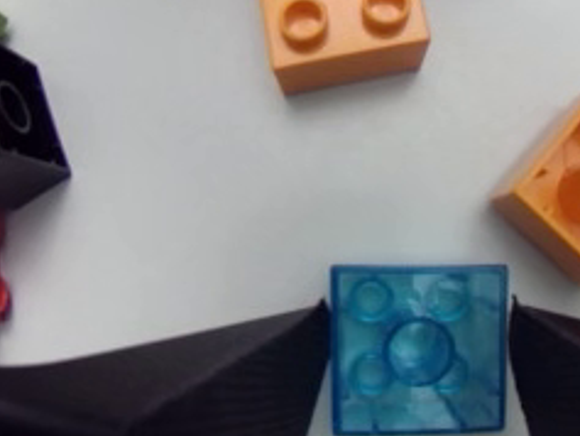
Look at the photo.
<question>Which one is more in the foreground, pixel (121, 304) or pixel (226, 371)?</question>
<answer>pixel (226, 371)</answer>
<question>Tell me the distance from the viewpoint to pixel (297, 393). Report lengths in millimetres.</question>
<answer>91 mm</answer>
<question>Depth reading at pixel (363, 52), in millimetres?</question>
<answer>102 mm</answer>
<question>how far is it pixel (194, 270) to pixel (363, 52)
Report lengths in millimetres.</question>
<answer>59 mm</answer>
